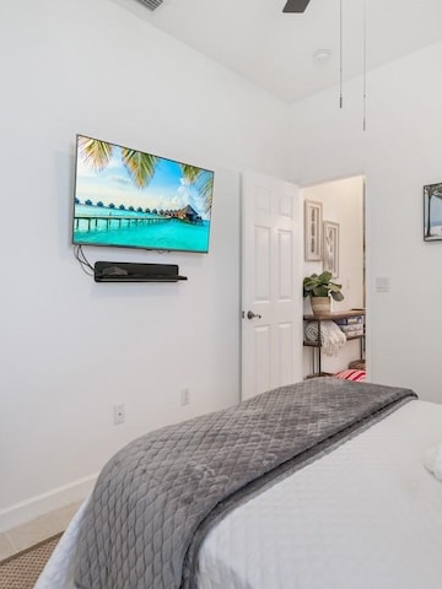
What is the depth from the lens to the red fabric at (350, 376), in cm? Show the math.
Edge pixels: (334, 374), (366, 377)
Physical span parallel to the image plane ≈ 37.3 cm
Apparent span = √((366 − 334)² + (377 − 374)²) = 32 px
Focal length ≈ 400 px
Distance from the camera = focal length × physical span ÷ apparent span = 400 × 37.3 ÷ 32 = 466.2 cm
